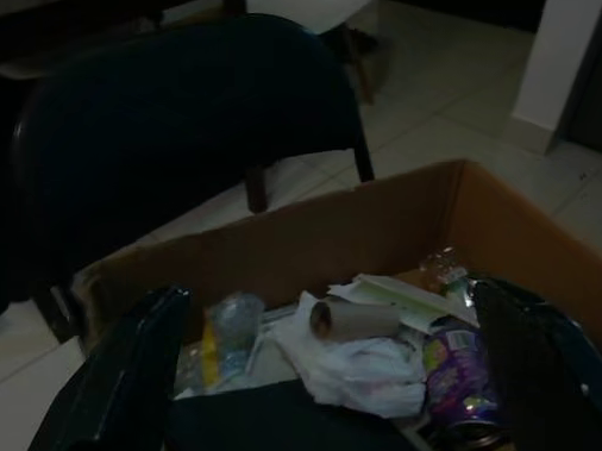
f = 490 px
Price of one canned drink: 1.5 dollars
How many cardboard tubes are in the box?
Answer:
There is one cardboard tube in the box.
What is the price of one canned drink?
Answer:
1.5 dollars
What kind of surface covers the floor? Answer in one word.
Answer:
Tile
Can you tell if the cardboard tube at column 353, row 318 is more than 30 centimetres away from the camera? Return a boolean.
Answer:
True
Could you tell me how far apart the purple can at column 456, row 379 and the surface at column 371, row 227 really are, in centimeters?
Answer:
20.6
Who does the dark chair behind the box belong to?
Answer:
The photo can't tell me who owns the chair.
